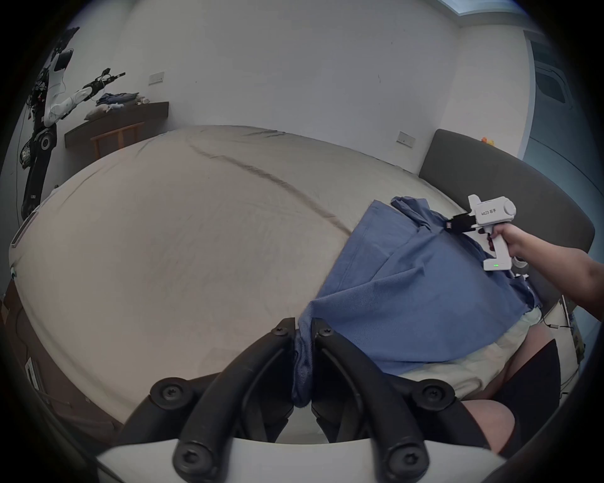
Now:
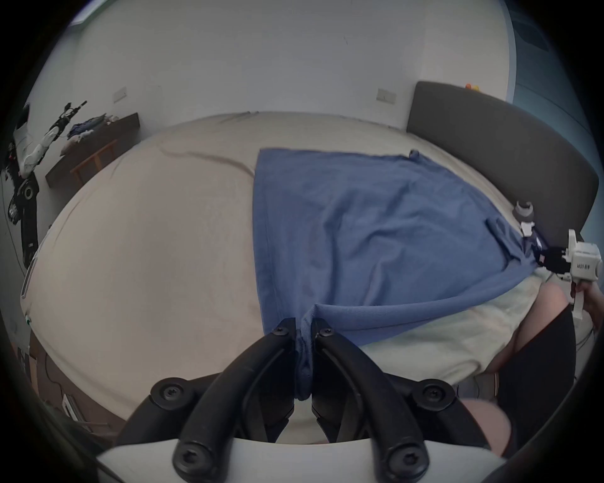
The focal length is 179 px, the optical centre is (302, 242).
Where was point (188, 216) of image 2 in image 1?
[229, 220]
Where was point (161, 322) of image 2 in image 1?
[198, 321]
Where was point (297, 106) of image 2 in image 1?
[322, 135]
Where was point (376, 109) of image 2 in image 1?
[394, 151]
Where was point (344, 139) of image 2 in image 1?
[366, 177]
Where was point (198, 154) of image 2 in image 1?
[232, 161]
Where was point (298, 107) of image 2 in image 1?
[322, 135]
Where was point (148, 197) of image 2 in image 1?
[181, 190]
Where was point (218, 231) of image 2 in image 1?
[262, 242]
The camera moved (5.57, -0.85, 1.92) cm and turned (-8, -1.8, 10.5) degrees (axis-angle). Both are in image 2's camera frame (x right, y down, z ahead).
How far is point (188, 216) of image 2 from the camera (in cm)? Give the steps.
Same point in image 1: (229, 220)
Lens distortion: too large to triangulate
Estimated depth ≈ 21.7 cm
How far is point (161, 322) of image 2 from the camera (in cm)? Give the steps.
Same point in image 1: (198, 321)
Lens distortion: too large to triangulate
Estimated depth ≈ 12.0 cm
